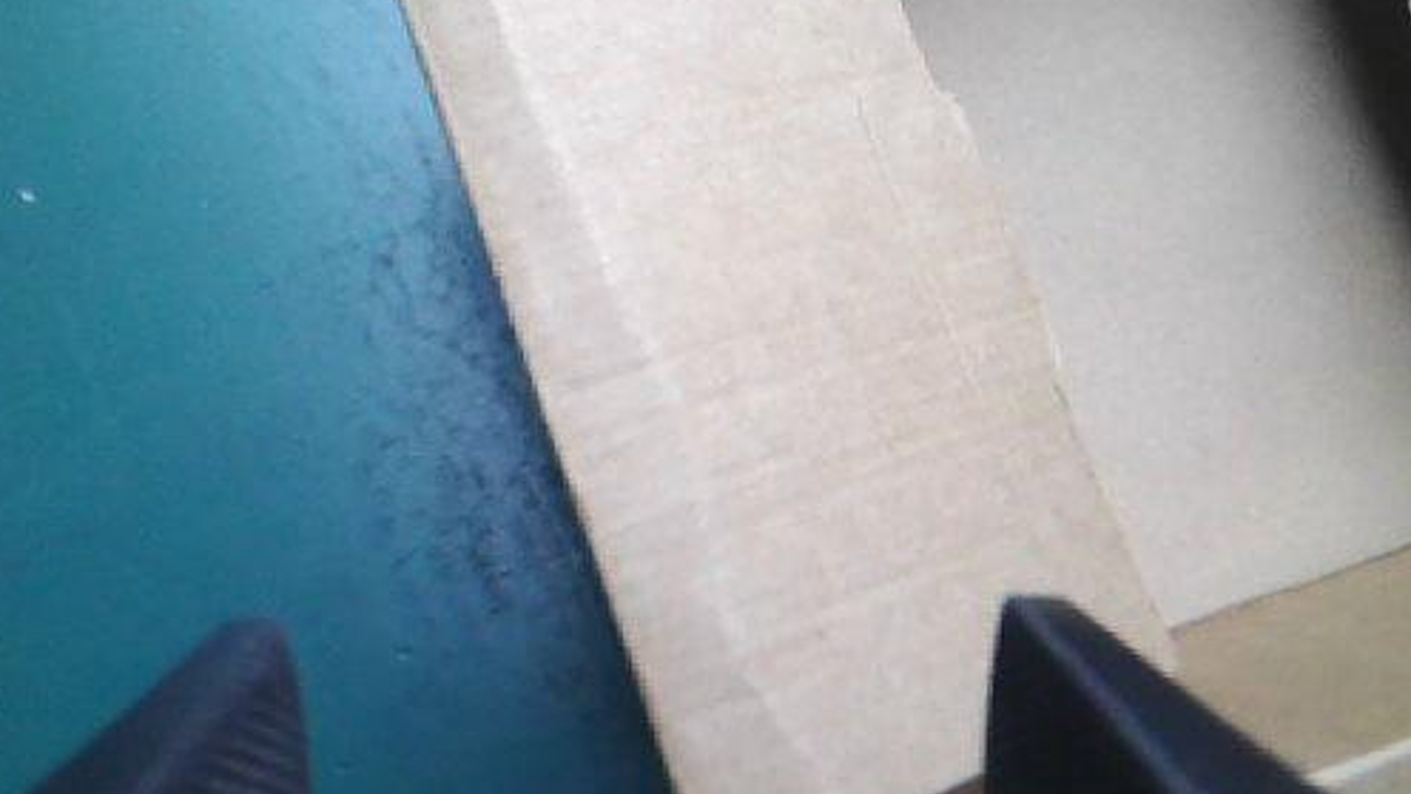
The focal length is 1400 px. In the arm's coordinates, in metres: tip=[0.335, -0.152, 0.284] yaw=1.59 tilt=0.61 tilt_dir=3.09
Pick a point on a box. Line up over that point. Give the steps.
Box: pixel (1068, 249)
Going straight down, the gripper lands at: (602, 705)
Error right in the image: about 0.112 m
Error up in the image: about 0.101 m
Image right, in the arm's axes = (cos(yaw), sin(yaw)) = (cos(1.59), sin(1.59)) = (-0.019, 1.000)
Image up, in the arm's axes = (-sin(yaw), cos(yaw)) = (-1.000, -0.019)
Move = error right * image right + error up * image up = 0.112 * (-0.019, 1.000) + 0.101 * (-1.000, -0.019) = (-0.103, 0.110) m
New position = tip + move = (0.335, -0.152) + (-0.103, 0.110) = (0.232, -0.042) m
Distance to move = sqrt((-0.103)^2 + 0.110^2) = 0.151 m
Lined up already (within 0.02 m)? 0.151 >= 0.02, so no
